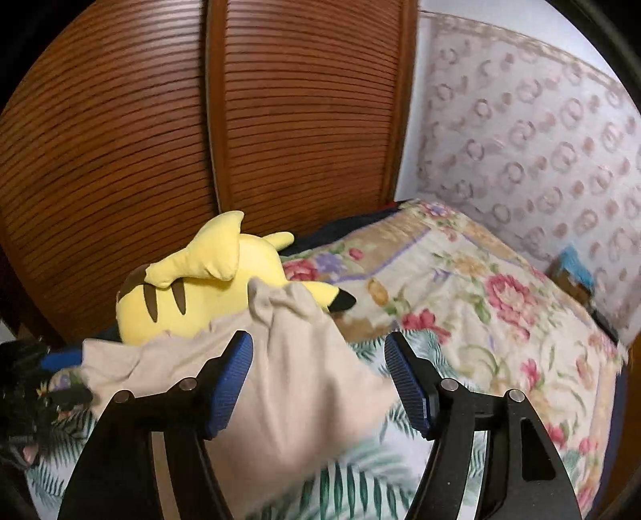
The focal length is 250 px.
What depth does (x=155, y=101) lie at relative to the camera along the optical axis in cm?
38.8

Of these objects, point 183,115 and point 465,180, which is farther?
point 465,180

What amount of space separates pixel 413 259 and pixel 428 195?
112.4 cm

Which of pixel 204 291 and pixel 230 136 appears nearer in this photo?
pixel 204 291

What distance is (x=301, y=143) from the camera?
0.709 meters

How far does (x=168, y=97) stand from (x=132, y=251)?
16.74 inches

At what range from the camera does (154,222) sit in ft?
1.893

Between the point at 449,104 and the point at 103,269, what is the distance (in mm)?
1933

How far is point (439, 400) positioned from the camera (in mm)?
71

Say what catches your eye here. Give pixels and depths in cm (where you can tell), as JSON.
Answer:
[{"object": "palm-leaf print cloth", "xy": [353, 492]}, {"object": "bed", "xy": [501, 320], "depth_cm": 60.9}, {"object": "crumpled beige garment", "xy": [305, 400]}]

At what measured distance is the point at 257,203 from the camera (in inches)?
29.24

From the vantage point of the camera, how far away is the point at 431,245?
0.843m

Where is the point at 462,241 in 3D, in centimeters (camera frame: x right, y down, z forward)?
(59.7, -12.9, 90.7)

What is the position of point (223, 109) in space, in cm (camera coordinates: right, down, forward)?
(-23.2, -40.2, 49.4)

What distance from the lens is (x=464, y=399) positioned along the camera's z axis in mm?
66

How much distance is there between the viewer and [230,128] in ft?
1.775

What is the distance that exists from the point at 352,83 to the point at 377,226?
1.718 feet
